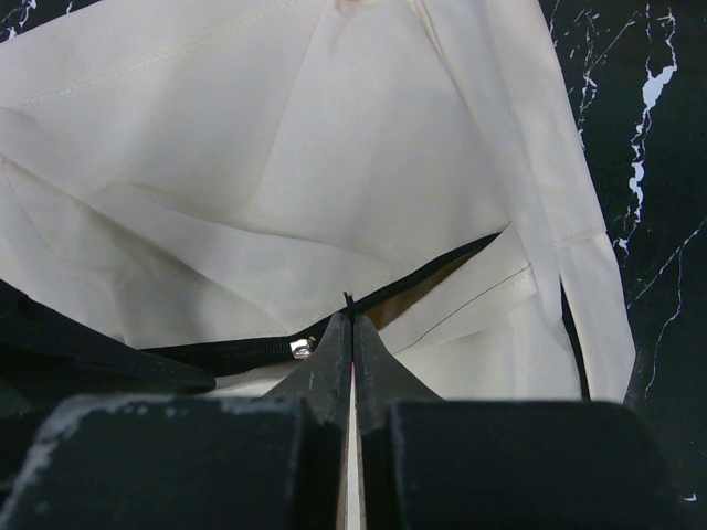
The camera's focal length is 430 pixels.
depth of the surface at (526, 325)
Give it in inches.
8.4 in or so.

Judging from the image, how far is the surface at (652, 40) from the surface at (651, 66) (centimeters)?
Best guess: 1.6 cm.

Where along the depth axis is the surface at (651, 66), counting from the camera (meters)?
I'd estimate 0.264 m.

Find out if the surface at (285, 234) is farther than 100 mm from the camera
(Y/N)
Y

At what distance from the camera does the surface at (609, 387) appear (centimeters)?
Estimated at 24.3 cm.

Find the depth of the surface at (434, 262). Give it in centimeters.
The camera is 20.6 cm from the surface at (434, 262).

